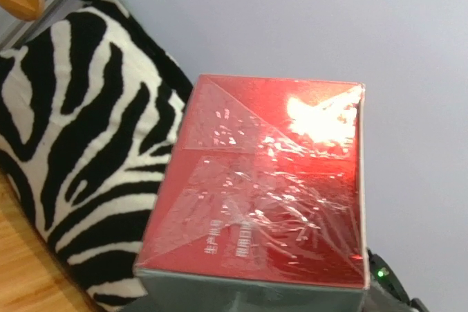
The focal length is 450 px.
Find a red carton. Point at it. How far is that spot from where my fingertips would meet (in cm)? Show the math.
Where the fingertips would meet: pixel (268, 271), depth ≈ 14.9 cm
Red carton: pixel (254, 263), depth ≈ 7.6 cm
Ahead = object depth - fingertip depth = 7.6 - 14.9 = -7.3 cm
Right of the fingertips ≈ -0.2 cm
Down from the fingertips ≈ -1.0 cm
Straight-line distance = √(ahead² + right² + down²) = √((-7.3)² + (-0.2)² + (-1.0)²) = 7.4 cm
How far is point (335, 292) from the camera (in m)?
0.075
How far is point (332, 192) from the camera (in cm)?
8.5
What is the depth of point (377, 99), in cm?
79.5
